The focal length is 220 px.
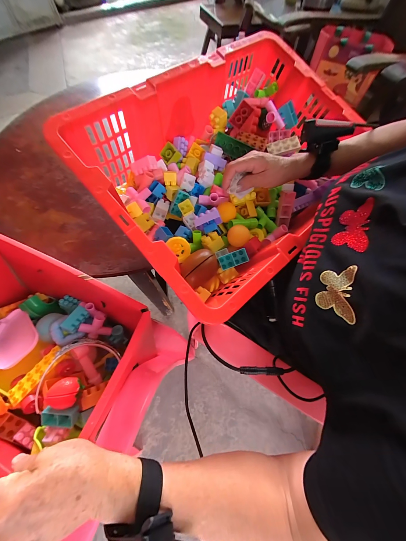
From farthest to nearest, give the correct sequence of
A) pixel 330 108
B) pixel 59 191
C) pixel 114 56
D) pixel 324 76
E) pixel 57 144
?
pixel 114 56 → pixel 324 76 → pixel 59 191 → pixel 330 108 → pixel 57 144

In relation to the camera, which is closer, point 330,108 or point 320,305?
point 320,305

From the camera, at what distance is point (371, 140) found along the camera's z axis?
341 mm

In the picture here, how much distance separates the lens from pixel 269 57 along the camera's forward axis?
0.442m

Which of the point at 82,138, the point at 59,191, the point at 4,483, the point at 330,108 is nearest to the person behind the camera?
the point at 4,483

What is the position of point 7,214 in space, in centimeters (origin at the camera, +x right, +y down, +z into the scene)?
(-45.6, -13.2, 50.4)

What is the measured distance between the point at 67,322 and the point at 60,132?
298 mm

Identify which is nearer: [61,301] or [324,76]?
[61,301]

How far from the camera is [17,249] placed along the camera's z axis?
1.271ft

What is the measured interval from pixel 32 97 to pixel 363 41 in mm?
2058

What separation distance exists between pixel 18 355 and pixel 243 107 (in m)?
0.619

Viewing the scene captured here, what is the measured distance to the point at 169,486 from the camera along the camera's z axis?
0.696 feet

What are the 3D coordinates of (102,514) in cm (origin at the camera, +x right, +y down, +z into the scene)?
(-9.1, 22.0, 19.5)

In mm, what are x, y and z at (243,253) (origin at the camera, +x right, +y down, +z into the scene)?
(68, -28, 365)

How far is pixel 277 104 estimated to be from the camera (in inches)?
17.59

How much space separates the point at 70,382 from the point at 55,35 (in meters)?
2.665

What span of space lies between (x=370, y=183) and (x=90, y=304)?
467mm

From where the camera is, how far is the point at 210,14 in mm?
1480

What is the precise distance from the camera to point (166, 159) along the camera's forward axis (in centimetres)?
43.0

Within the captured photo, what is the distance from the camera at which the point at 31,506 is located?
17.0cm

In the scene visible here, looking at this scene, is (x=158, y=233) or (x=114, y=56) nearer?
(x=158, y=233)

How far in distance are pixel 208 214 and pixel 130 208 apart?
138 millimetres

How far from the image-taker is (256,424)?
2.433 ft
